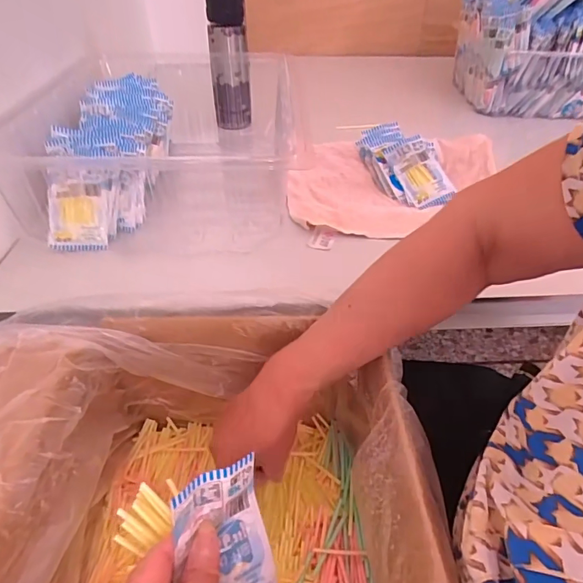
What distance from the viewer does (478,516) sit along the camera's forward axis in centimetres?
25.2

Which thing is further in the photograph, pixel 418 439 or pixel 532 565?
pixel 418 439

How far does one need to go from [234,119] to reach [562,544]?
808 mm

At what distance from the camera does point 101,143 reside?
555 millimetres

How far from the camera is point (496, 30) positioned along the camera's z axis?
803 mm

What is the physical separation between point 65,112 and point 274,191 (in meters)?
0.302

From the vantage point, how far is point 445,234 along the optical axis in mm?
327

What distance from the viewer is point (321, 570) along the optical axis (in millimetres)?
386

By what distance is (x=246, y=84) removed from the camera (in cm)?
80.1

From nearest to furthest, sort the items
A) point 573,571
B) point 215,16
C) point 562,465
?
point 573,571 → point 562,465 → point 215,16

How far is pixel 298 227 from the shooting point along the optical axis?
55.7 cm

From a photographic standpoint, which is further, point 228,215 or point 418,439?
point 228,215

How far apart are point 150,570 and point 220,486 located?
0.057 m

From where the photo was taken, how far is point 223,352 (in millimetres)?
419

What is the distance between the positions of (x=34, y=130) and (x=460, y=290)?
1.713ft

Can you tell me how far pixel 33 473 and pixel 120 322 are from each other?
154 mm

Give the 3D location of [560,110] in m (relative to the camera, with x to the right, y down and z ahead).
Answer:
(0.564, -0.379, 0.890)

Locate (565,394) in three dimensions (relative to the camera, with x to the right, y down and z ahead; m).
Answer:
(0.158, 0.060, 0.246)

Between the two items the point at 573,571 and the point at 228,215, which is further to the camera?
the point at 228,215

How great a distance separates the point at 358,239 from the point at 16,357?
14.78 inches

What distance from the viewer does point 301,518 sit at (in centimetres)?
43.1

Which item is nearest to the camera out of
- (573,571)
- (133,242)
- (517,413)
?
(573,571)

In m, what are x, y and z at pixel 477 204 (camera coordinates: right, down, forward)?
(0.137, -0.064, 0.316)
